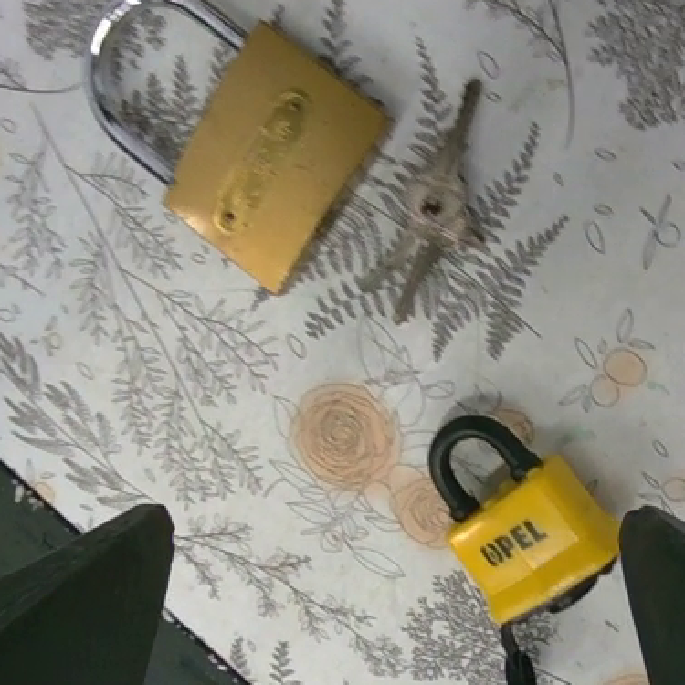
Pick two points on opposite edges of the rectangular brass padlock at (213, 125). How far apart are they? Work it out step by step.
Real size ≈ 5.8 cm
Edges: (168, 183), (284, 37)
Size in the image = sqrt((284 - 168)^2 + (183 - 37)^2) = 186 px
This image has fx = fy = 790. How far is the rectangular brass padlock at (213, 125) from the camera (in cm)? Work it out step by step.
Depth = focal length * real size / size in the image = 790 * 5.8 / 186 = 24.6 cm
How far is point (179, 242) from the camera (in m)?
0.277
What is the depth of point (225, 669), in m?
0.326
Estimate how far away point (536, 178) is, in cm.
23.7
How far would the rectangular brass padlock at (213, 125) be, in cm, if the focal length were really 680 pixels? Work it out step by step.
Depth = focal length * real size / size in the image = 680 * 5.8 / 186 = 21.2 cm
